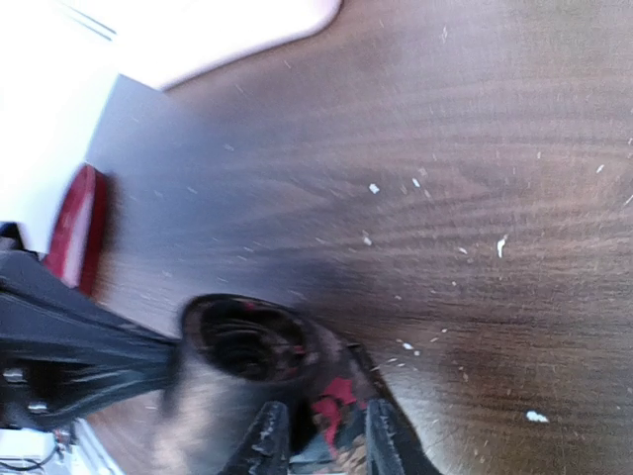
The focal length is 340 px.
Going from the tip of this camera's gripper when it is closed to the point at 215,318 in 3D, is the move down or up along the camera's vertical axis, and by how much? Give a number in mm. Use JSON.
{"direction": "up", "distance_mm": 24}

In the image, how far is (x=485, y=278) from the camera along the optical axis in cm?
12.2

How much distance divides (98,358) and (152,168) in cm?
27.2

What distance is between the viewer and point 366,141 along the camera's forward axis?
17.1 cm

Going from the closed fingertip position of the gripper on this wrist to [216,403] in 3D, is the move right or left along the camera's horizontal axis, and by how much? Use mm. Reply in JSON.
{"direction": "left", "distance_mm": 34}

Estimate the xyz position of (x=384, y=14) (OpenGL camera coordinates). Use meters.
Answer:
(0.042, 0.147, -0.189)

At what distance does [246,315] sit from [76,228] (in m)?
0.522

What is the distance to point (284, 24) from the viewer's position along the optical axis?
212mm

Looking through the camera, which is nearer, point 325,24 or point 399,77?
point 399,77

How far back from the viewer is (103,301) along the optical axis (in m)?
0.323

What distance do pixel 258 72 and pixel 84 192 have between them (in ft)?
1.387

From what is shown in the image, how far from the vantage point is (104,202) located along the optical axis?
1.240ft

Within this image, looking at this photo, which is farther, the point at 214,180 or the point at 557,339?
the point at 214,180

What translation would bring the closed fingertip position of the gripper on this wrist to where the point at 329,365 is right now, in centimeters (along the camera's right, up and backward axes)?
(0.2, 0.5, -3.1)

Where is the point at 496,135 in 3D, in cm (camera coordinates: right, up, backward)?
(7.8, 4.5, -13.2)

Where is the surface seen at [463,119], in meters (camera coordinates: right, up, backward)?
(0.067, 0.055, -0.143)

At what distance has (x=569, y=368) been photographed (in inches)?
3.68

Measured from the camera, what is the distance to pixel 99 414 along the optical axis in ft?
0.938

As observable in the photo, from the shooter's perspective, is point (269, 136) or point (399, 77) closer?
point (399, 77)

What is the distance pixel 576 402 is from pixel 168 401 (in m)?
0.147

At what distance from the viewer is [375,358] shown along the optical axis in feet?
0.456

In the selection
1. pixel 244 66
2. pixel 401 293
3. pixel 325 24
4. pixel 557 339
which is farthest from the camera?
pixel 244 66

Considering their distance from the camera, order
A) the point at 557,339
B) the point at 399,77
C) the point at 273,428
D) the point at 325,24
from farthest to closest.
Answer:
1. the point at 325,24
2. the point at 399,77
3. the point at 557,339
4. the point at 273,428

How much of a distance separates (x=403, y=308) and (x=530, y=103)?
0.361ft

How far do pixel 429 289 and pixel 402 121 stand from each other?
8.5 centimetres

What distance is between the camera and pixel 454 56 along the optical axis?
5.99 inches

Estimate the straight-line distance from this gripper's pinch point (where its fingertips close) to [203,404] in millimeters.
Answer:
38
